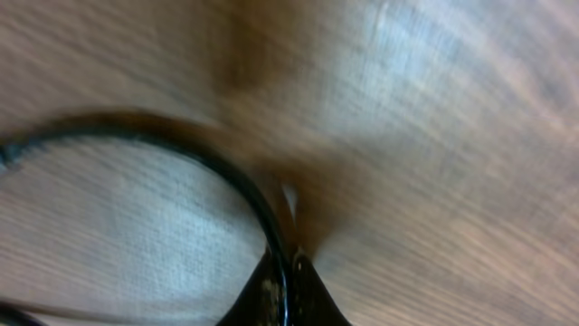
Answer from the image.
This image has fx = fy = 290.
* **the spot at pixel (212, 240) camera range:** 0.091 meters
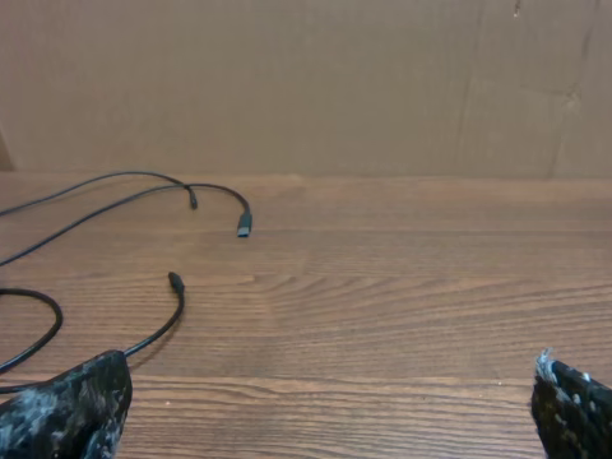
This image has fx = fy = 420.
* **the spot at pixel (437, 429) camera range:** 0.260 meters
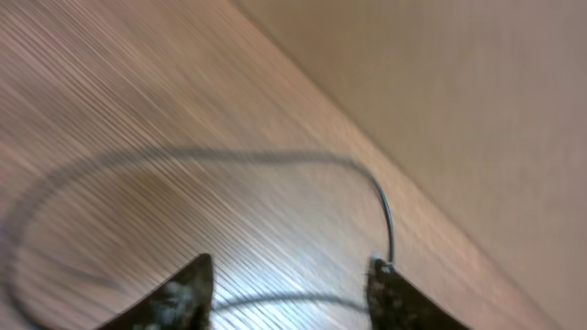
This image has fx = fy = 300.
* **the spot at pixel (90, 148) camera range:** 0.238 meters
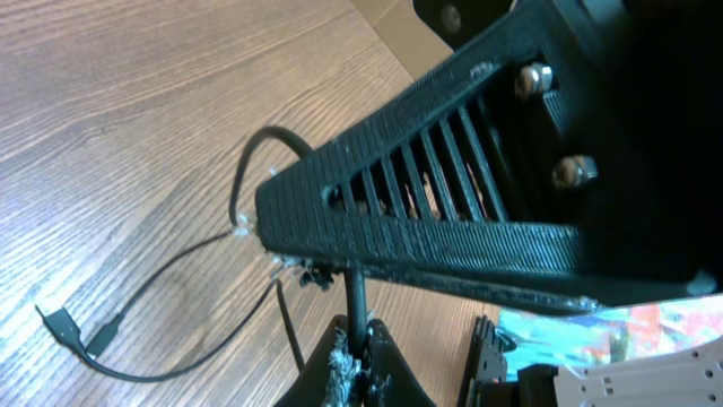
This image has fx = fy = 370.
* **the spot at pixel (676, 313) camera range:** 0.931 meters
